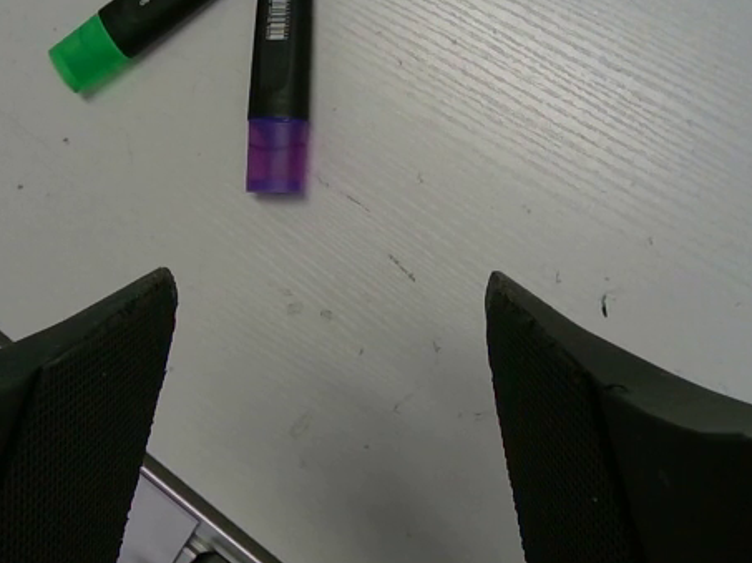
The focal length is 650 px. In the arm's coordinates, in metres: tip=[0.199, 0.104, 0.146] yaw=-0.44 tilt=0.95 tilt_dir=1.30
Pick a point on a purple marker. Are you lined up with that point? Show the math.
Purple marker: at (279, 95)
Going straight down, the gripper lands at: (411, 264)
Gap right in the image: about -0.055 m
Gap up in the image: about 0.072 m
Image right, in the arm's axes = (cos(yaw), sin(yaw)) = (cos(-0.44), sin(-0.44)) = (0.905, -0.426)
Image up, in the arm's axes = (-sin(yaw), cos(yaw)) = (0.426, 0.905)
Move = gap right * image right + gap up * image up = -0.055 * (0.905, -0.426) + 0.072 * (0.426, 0.905) = (-0.019, 0.089) m
Goal = tip + move = (0.199, 0.104) + (-0.019, 0.089) = (0.180, 0.193) m
Distance to move = sqrt((-0.019)^2 + 0.089^2) = 0.091 m
Lined up (within 0.02 m)? 0.091 >= 0.02, so no
